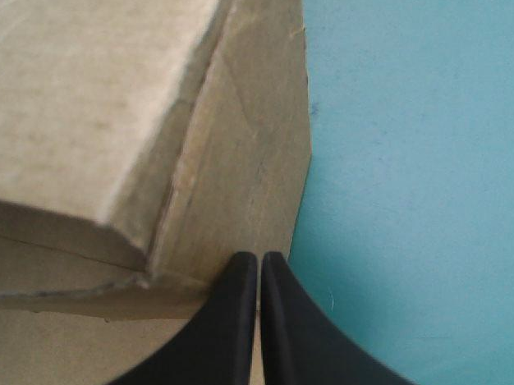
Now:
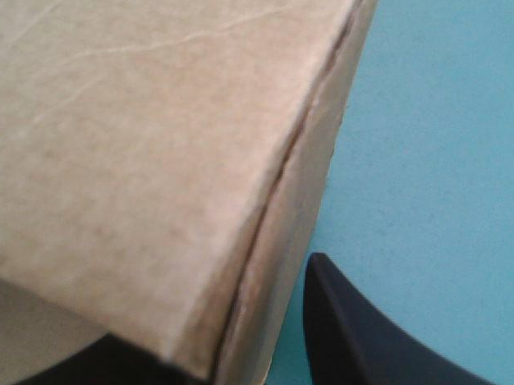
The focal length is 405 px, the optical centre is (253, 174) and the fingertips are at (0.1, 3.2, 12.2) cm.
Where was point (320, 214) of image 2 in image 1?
[314, 140]
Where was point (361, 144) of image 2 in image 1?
[343, 64]
